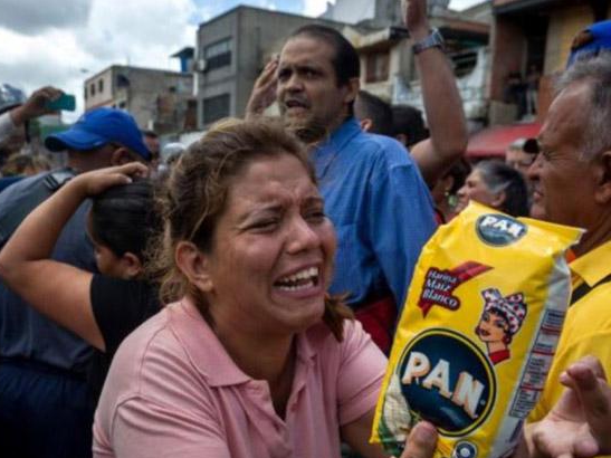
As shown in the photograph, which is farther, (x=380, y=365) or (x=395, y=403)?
(x=380, y=365)

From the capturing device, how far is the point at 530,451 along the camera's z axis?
1.02 m

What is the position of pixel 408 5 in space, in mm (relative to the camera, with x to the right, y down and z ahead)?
(408, -889, 2273)

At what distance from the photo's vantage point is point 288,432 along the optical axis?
4.42 ft

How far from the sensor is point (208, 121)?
3439 cm

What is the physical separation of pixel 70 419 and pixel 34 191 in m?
0.95

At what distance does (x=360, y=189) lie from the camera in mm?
2096

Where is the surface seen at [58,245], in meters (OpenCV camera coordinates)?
(-0.89, 0.06, 2.06)

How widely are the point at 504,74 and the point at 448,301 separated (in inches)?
709

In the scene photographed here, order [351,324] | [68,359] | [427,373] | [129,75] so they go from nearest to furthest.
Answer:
[427,373]
[351,324]
[68,359]
[129,75]

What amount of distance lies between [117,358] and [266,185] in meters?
0.52

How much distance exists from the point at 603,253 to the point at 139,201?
1327mm

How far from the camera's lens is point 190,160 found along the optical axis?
1.47 metres

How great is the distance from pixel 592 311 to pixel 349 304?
3.39 ft

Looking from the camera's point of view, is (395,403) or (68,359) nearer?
(395,403)

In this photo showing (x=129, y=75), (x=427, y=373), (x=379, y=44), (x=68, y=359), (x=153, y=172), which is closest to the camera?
(x=427, y=373)

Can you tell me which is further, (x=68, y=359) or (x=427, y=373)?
(x=68, y=359)

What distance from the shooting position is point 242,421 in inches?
50.7

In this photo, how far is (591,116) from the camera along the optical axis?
1.29 m

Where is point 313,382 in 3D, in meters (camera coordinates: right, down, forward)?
(0.02, 0.39, 1.45)

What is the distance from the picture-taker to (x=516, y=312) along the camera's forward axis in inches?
35.2

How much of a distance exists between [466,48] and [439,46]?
20.4 meters

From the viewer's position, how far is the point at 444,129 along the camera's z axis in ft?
7.56
